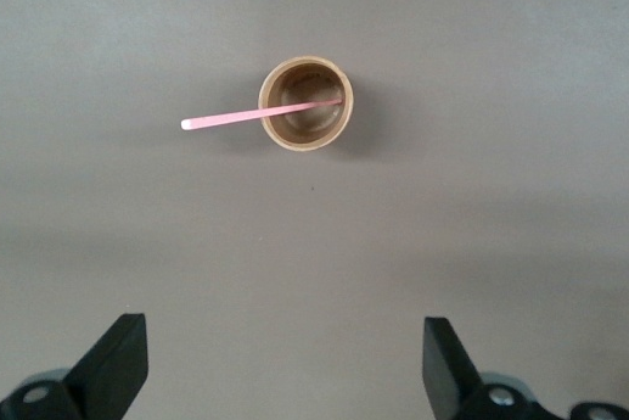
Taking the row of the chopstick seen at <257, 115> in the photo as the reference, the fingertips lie below it.
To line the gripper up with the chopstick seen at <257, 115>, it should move 1.6 in left and 2.6 in up.
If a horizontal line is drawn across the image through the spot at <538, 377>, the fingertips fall above it.
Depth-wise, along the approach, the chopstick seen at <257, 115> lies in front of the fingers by 9.6 in.
